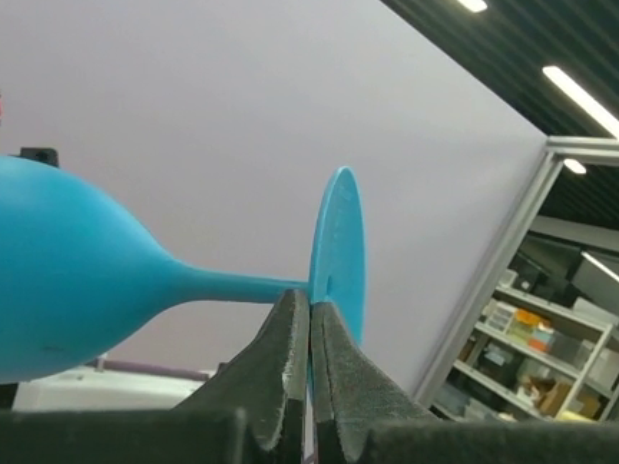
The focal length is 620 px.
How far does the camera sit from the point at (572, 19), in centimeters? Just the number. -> 270.7
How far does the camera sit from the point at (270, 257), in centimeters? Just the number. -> 88.7
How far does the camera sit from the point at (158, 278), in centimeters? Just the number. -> 16.6
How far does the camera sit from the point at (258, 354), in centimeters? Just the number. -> 10.2
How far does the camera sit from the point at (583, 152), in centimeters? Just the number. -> 95.3
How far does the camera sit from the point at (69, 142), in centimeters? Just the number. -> 76.8
